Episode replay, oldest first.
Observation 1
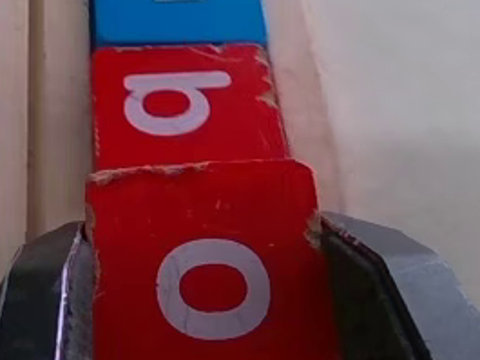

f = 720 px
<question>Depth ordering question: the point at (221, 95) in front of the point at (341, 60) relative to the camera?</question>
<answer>Yes.</answer>
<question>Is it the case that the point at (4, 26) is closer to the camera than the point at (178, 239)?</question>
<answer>No.</answer>
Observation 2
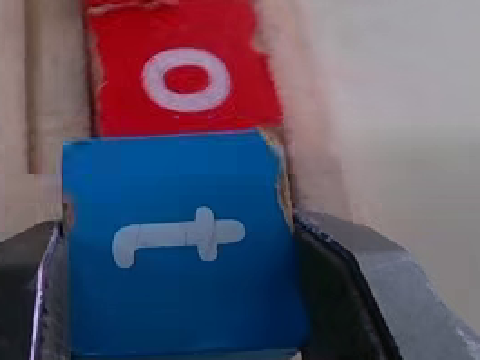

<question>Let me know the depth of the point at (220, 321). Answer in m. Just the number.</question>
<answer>0.090</answer>
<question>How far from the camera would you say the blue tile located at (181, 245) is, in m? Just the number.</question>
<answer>0.094</answer>
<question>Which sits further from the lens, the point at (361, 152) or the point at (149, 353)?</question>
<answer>point at (361, 152)</answer>
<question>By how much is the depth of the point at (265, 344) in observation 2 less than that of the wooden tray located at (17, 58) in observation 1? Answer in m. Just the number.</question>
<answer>0.037</answer>
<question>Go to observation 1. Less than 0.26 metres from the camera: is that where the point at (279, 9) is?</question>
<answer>Yes.</answer>
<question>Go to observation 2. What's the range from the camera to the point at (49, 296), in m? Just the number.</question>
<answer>0.076</answer>
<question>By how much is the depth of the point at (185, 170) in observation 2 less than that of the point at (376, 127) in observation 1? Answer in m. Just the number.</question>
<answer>0.036</answer>
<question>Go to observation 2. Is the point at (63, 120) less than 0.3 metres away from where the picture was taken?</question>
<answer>Yes.</answer>
